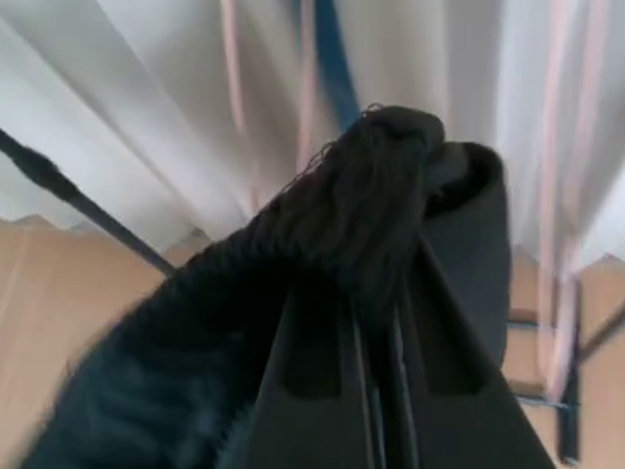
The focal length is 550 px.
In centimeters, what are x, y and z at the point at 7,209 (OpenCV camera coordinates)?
(-81.2, -6.7, 148.2)

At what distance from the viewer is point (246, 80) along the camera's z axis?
0.812 metres

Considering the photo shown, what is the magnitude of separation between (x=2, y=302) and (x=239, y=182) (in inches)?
41.03

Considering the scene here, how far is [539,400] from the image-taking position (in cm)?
117.6

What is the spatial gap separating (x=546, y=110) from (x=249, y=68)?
0.426m

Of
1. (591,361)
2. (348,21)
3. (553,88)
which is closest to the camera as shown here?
(348,21)

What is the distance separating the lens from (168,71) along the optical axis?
73.3 cm

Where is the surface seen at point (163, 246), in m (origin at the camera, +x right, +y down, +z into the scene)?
(-0.395, 0.033, 1.476)

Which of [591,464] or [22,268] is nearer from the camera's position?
[591,464]

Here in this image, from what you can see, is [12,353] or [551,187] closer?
[551,187]

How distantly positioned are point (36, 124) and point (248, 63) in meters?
0.433

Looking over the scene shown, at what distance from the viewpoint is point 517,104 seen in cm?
69.8

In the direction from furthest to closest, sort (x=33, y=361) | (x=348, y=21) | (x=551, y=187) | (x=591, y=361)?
(x=33, y=361)
(x=591, y=361)
(x=551, y=187)
(x=348, y=21)

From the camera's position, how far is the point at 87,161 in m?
1.084

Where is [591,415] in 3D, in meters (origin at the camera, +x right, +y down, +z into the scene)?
(0.592, 0.384, 1.144)

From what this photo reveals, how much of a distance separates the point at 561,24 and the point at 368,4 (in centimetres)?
23.3

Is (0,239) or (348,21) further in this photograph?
(0,239)

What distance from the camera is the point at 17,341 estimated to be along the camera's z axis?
1553mm

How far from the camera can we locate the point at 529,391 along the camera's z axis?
119.1 centimetres

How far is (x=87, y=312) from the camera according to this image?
5.057 ft

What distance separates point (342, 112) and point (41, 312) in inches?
47.68

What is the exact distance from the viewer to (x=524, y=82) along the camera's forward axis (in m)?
0.671

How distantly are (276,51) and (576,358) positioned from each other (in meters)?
0.925
